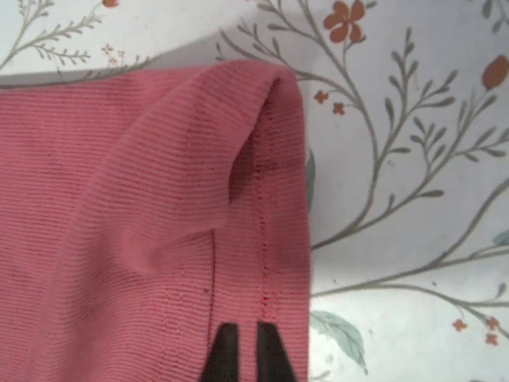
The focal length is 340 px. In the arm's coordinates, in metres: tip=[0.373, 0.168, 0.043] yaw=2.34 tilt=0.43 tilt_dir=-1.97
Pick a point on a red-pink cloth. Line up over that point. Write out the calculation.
Red-pink cloth: pixel (16, 250)
Where the gripper would land: (257, 298)
Offset right in the image: about -0.092 m
Offset up in the image: about 0.013 m
Image right, in the arm's axes = (cos(yaw), sin(yaw)) = (cos(2.34), sin(2.34)) = (-0.696, 0.718)
Image up, in the arm's axes = (-sin(yaw), cos(yaw)) = (-0.718, -0.696)
Move = offset right * image right + offset up * image up = -0.092 * (-0.696, 0.718) + 0.013 * (-0.718, -0.696) = (0.055, -0.075) m
Goal = tip + move = (0.373, 0.168) + (0.055, -0.075) = (0.428, 0.093) m
Distance to move = sqrt(0.055^2 + (-0.075)^2) = 0.093 m
Lined up to begin with (within 0.02 m)? 0.093 >= 0.02, so no
